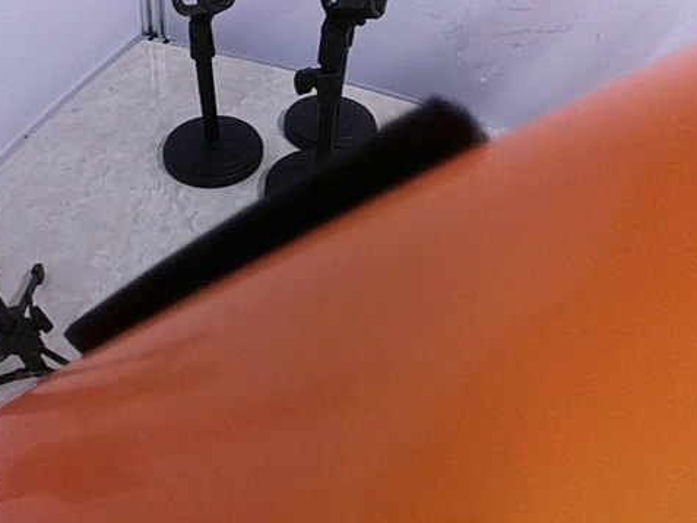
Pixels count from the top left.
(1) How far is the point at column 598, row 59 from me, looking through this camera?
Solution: 62.9 cm
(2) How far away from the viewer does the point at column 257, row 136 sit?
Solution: 56.4 cm
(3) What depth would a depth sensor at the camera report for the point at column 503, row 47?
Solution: 66.3 cm
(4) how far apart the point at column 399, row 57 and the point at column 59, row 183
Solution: 50.1 cm
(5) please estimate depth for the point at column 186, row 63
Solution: 67.7 cm
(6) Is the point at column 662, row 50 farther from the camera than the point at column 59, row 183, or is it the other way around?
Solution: the point at column 662, row 50
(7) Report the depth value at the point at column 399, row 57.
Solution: 72.4 cm
